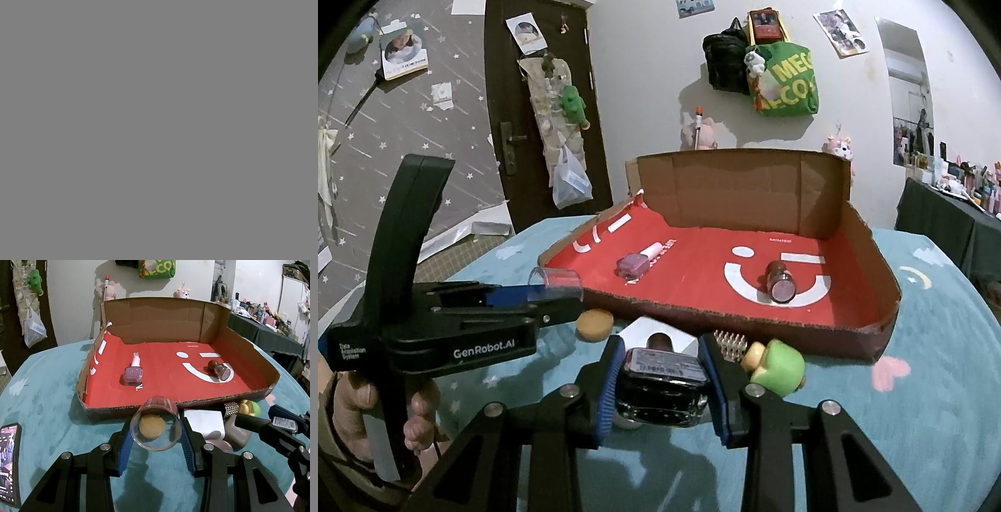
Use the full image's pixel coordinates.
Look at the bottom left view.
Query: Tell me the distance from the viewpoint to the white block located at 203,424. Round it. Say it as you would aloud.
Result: seventeen centimetres
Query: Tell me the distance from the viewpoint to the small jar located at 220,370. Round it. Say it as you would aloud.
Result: twenty-six centimetres
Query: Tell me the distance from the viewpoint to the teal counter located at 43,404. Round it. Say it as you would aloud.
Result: twenty centimetres
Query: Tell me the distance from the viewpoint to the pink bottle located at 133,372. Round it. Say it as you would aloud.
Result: twenty-five centimetres
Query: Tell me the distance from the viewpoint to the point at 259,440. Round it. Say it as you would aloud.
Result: sixteen centimetres
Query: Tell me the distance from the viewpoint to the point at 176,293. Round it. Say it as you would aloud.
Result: one hundred eleven centimetres
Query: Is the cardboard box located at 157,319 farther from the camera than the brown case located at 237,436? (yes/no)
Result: yes
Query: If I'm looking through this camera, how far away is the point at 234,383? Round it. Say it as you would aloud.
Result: twenty-six centimetres
